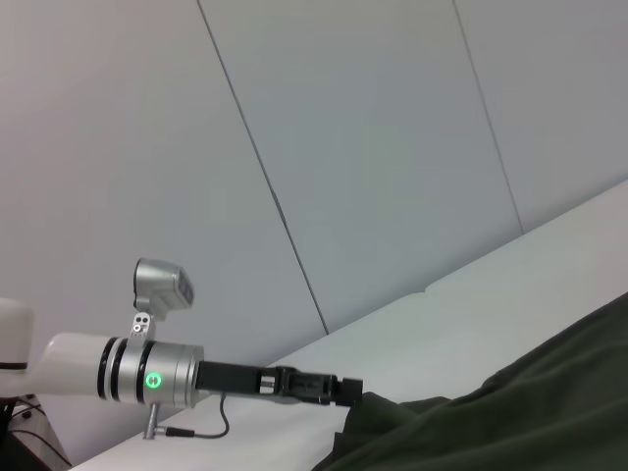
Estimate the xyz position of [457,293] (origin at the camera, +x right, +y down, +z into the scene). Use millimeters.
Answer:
(199, 80, 858)

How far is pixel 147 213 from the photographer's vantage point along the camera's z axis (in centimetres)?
81.3

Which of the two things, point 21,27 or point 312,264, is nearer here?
point 21,27

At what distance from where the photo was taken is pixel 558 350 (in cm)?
57.9

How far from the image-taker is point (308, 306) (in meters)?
0.911

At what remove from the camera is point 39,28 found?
744 mm

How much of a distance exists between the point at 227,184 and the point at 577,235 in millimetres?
526

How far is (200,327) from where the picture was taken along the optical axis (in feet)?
2.807

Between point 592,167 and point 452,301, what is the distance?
0.426 m

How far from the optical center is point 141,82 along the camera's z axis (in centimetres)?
79.2

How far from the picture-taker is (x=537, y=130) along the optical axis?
1015 millimetres

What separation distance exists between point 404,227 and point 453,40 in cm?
30.3

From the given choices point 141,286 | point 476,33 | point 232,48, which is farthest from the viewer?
point 476,33

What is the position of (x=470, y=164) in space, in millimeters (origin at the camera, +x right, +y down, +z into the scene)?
(249, -122, 981)

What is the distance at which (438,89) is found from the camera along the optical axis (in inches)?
37.22

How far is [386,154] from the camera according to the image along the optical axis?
3.043ft

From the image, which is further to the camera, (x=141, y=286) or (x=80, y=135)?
(x=80, y=135)

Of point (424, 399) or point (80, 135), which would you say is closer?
point (424, 399)

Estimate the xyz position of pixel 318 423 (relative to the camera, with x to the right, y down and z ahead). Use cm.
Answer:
(-0.1, 20.2, 64.9)

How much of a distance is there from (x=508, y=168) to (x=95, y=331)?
2.282 ft

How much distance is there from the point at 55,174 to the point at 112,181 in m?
0.068

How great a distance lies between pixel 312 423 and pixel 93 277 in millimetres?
361

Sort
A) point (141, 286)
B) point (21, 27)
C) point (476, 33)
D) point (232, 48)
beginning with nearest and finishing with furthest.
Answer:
1. point (141, 286)
2. point (21, 27)
3. point (232, 48)
4. point (476, 33)
